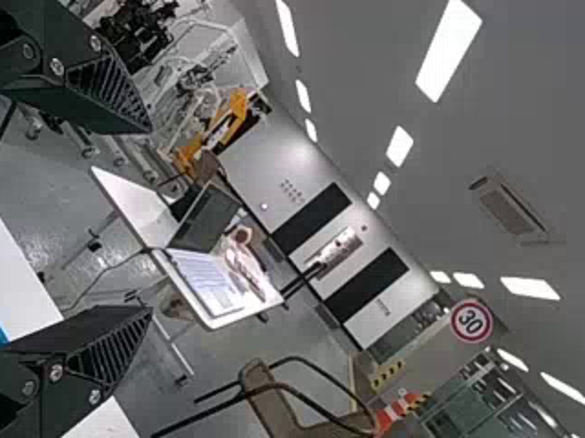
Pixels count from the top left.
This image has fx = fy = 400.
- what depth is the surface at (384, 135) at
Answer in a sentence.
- It's 18.3 feet away.
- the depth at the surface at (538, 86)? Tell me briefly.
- Around 8.2 feet.
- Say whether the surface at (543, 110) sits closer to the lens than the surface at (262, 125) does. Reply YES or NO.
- YES
